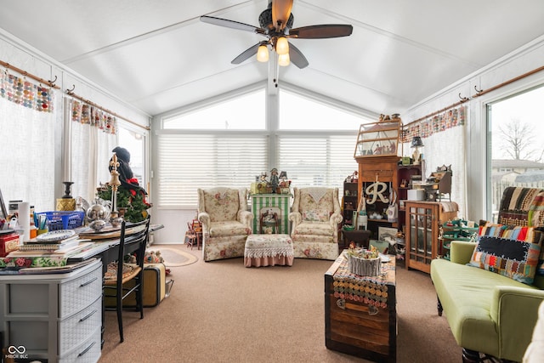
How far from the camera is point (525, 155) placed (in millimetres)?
2688

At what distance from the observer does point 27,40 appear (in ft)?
7.84

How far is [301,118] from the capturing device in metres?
5.16

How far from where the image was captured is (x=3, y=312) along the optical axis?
1.36 meters

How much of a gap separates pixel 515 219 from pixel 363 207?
222cm

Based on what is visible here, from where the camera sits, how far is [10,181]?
2.27 meters

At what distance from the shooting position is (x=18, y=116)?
233cm

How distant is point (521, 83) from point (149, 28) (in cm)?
393

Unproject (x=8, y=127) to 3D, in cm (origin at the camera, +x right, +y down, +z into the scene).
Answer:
(-235, -48, 225)

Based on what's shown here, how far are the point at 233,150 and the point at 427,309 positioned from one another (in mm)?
3983

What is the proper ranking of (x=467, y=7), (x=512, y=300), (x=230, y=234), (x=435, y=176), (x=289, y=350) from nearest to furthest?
(x=512, y=300) → (x=289, y=350) → (x=467, y=7) → (x=435, y=176) → (x=230, y=234)

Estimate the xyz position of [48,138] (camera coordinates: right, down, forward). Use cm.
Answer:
(-235, -46, 266)

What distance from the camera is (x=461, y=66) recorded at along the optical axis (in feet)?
10.0

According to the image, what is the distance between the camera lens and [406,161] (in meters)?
3.89

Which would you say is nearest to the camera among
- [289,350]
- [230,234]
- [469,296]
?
[469,296]

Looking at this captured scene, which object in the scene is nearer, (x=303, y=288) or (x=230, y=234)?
(x=303, y=288)

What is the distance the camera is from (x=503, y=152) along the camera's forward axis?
2.92m

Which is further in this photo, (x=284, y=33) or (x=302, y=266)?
(x=302, y=266)

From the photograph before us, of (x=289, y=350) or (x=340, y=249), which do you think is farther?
(x=340, y=249)

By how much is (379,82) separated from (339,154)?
1584 mm

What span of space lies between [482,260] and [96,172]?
4219 millimetres

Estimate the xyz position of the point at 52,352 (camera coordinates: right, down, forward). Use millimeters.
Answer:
(-1176, 914, 1350)

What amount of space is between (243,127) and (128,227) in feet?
11.2
